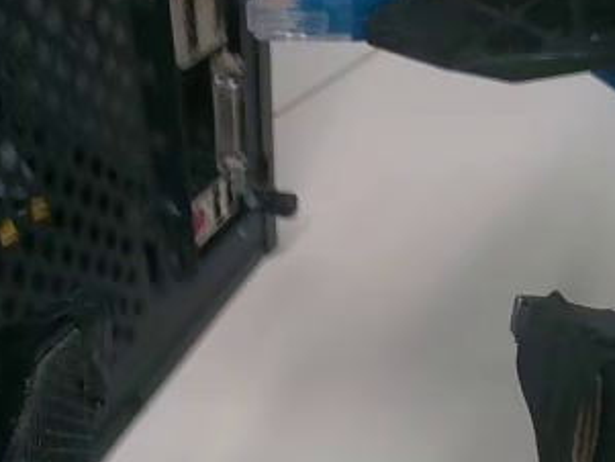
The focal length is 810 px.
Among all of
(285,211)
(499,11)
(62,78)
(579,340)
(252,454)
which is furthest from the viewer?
(285,211)

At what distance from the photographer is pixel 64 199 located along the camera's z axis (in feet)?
0.616

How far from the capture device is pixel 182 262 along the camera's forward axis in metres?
0.246

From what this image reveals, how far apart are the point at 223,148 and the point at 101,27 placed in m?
0.076

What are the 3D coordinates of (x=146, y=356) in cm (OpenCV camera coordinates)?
(-4.8, 3.8, 23.8)

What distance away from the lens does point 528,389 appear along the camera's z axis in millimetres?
103

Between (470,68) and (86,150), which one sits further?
(86,150)

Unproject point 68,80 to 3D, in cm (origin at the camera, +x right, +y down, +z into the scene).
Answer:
(-5.4, -3.4, 18.1)

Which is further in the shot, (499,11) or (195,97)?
(195,97)

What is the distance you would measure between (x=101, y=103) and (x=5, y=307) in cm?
5.5

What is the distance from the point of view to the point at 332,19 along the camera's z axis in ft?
0.518

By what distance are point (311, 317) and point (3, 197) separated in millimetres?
135

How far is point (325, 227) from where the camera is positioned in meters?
0.325

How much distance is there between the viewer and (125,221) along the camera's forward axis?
0.214 metres

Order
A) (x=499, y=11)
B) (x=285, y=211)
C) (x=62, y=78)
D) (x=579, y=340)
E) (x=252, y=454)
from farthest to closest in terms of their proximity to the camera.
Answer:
(x=285, y=211) > (x=252, y=454) > (x=62, y=78) > (x=499, y=11) > (x=579, y=340)

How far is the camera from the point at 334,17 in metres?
0.157

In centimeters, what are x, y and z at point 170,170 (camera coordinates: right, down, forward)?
(-3.9, -1.7, 22.9)

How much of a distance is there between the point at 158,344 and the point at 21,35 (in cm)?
11.0

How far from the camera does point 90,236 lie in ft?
0.657

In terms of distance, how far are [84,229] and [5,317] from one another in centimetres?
3.3

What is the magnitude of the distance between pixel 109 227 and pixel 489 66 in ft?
0.356

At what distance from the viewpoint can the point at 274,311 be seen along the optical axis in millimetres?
282
